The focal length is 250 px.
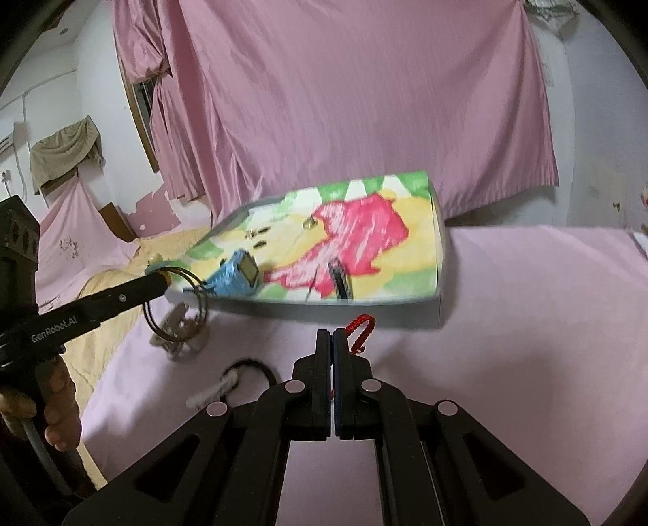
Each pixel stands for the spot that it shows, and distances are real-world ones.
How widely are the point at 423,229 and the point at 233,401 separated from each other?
0.27m

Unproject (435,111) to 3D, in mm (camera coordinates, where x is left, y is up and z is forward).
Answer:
(-400, 592, 710)

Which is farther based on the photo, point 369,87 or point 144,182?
point 144,182

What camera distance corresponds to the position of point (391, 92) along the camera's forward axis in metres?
0.72

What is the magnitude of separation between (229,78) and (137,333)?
40.39 inches

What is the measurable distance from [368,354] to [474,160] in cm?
91.4

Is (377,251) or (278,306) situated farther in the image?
(377,251)

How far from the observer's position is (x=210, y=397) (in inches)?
6.78

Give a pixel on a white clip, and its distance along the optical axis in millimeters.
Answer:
[219,390], 175 millimeters

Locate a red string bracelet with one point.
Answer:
(360, 329)

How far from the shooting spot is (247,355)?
20.5 cm

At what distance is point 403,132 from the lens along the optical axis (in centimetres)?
79.3

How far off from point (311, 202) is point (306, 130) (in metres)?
0.64

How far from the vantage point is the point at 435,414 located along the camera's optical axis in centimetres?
6.3

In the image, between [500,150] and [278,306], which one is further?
[500,150]

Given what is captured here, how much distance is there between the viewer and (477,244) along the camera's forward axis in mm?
238

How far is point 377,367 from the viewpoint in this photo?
0.17 metres

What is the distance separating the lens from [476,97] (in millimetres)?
619

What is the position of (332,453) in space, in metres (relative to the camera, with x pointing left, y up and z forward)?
(-0.004, -0.112, 0.125)
